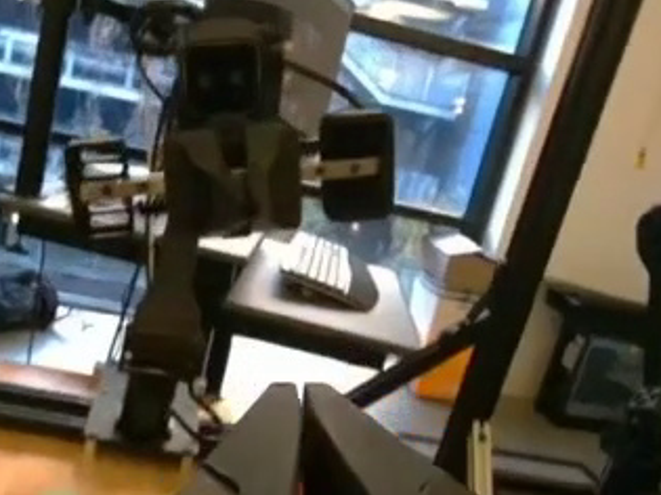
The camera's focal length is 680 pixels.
Find the distance between the spot at x=347, y=324 and the camera. Report lengths in cm.
=> 120
Work out which of the spot at x=466, y=91 and the spot at x=313, y=414 is closer to the camera.
=> spot at x=313, y=414
Along the viewing direction, how far away is the spot at x=254, y=298 (cm)?
=> 118
Depth estimate for the spot at x=588, y=368, please. Report lengths in cm.
=> 358
What distance separates the spot at x=500, y=17 from the camera (cm)?
=> 375
From the spot at x=466, y=91, how far is the spot at x=588, y=368 (cm)?
=> 156
What depth does the camera see the spot at x=565, y=340 at (cm)?
=> 365
